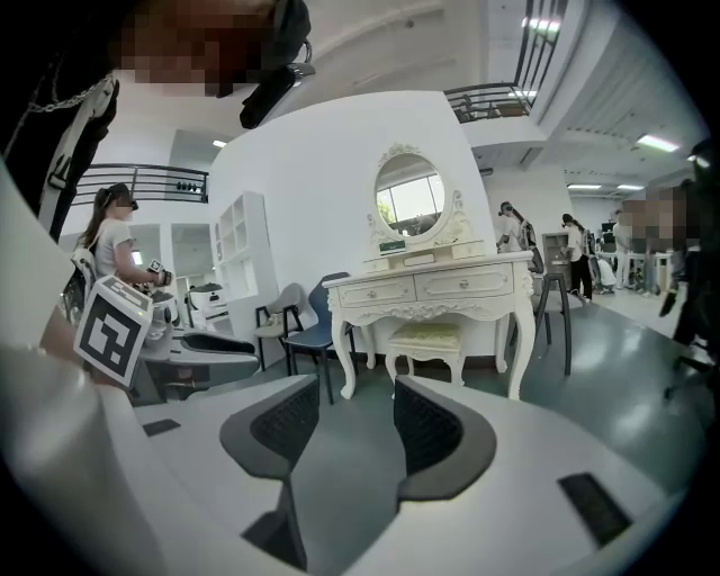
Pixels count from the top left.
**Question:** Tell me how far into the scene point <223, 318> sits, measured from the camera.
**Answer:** approx. 46.4 in

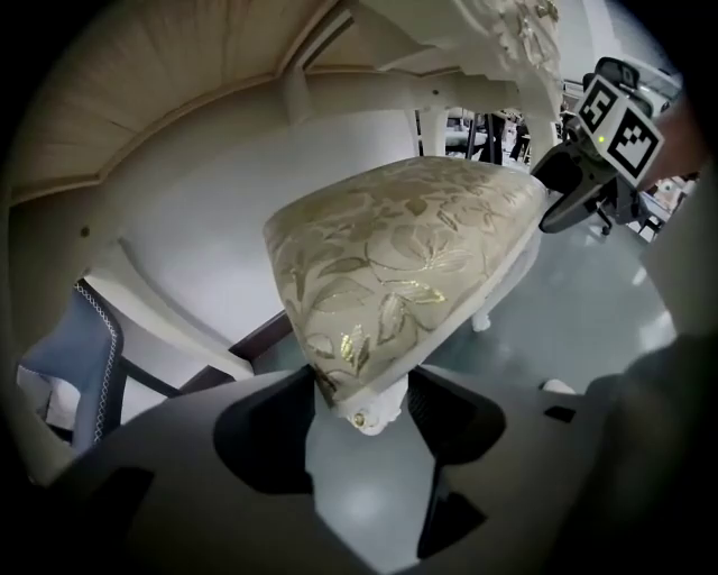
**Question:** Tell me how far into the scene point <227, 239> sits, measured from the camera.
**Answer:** approx. 13.4 in

